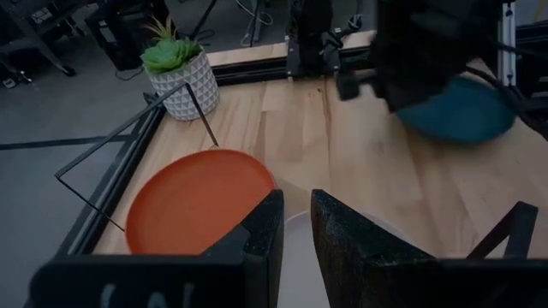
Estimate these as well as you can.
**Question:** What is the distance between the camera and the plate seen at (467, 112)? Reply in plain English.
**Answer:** It's about 51.0 centimeters away.

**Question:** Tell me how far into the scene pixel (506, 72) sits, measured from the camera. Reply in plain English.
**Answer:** It's about 53.8 centimeters away.

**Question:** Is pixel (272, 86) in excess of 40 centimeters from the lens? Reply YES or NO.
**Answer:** YES

